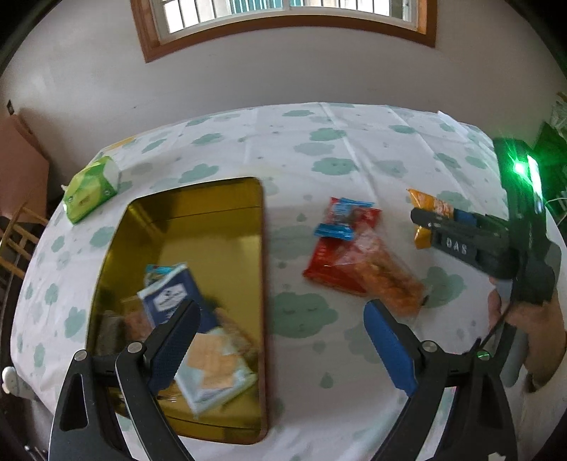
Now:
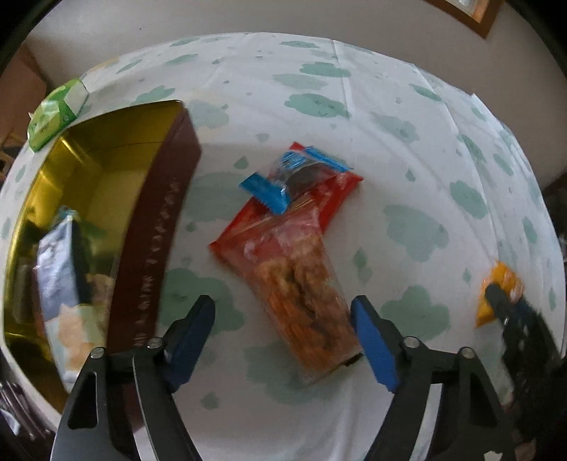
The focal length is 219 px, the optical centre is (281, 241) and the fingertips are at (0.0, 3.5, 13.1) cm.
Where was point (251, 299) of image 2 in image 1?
[339, 298]
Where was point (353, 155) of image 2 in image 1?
[371, 198]
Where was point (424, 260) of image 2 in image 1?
[434, 250]
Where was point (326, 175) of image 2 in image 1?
[361, 213]
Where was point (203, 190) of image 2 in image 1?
[282, 239]
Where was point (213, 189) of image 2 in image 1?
[289, 237]
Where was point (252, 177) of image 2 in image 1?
[318, 224]
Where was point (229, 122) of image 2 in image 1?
[279, 189]
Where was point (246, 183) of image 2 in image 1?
[315, 228]
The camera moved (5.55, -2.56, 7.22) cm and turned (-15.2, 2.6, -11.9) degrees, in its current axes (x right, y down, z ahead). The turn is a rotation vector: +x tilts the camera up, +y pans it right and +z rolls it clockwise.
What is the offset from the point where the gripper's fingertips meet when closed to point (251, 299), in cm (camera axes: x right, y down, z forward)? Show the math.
In image 1: (339, 298)
Lens distortion: small
Corrected for the turn = (339, 298) rotated by (15.2, -2.6, 11.9) degrees = (320, 248)
Parallax in x = 320 - 251 = 69 px
Pixels from centre = 320 - 281 = 39 px
Depth = (focal length * move right - pixels from centre * move ahead) / parallax = (219 * 5.55 - 39 * 7.22) / 69 = (1215.45 - 281.58) / 69 = 933.87 / 69 = 13.5 cm
Right of the camera ~ -2.0 cm
Down from the camera ~ 3.7 cm
Offset = (right, down, depth) - fingertips = (-2.0, 3.7, 13.5) - (0.0, 3.5, 13.1) = (-2.0, 0.2, 0.4) cm
Between the fingers? yes
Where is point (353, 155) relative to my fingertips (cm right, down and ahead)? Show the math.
In image 1: (371, 198)
Lens distortion: too large to triangulate
Estimated depth ~ 17.2 cm
Right of the camera ~ 6.1 cm
Down from the camera ~ -7.3 cm
Offset = (right, down, depth) - fingertips = (6.1, -7.3, 17.2) - (0.0, 3.5, 13.1) = (6.1, -10.8, 4.1) cm
Between the fingers? no
